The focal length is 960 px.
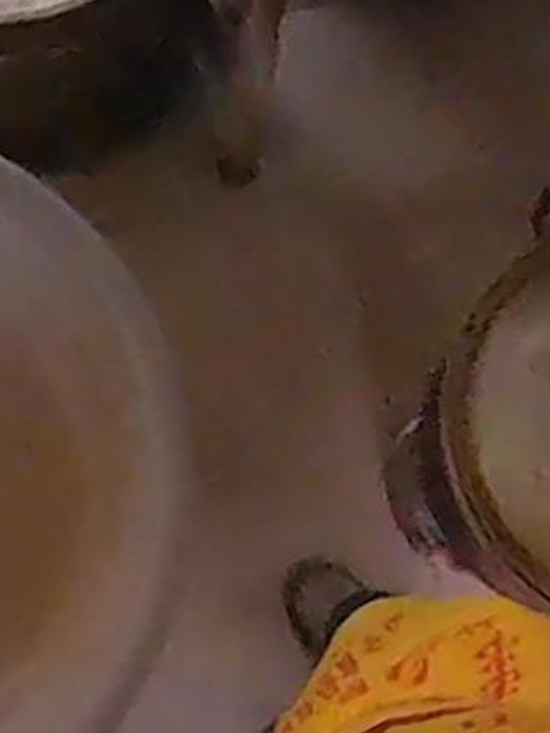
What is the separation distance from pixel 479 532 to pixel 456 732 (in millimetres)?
430

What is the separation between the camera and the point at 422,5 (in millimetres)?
1402

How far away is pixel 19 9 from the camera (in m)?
1.133

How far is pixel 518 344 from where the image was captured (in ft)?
2.853

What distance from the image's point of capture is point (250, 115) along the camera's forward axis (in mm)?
1460

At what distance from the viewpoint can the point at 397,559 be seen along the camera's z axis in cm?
137.2

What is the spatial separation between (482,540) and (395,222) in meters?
0.699

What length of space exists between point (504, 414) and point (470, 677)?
31.7cm

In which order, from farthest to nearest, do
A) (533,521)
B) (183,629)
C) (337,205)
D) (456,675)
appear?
(337,205), (183,629), (533,521), (456,675)

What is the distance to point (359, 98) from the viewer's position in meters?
1.438

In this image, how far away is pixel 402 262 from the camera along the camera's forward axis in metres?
1.493

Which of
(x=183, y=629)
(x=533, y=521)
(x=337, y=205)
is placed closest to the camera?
(x=533, y=521)

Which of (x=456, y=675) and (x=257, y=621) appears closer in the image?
(x=456, y=675)

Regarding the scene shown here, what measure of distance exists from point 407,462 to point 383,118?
19.98 inches

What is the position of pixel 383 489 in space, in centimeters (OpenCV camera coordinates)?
(15.8, 18.1, 141.6)

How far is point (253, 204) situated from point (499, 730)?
113.5 cm

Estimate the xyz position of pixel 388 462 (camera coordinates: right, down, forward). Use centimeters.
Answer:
(16.7, 14.3, 143.2)

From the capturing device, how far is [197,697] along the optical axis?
4.332 ft

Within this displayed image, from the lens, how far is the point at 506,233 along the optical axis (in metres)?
1.455

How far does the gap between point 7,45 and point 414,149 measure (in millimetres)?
612

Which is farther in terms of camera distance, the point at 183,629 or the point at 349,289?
the point at 349,289

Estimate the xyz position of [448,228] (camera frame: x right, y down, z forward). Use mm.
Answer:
(258, -206, 1470)
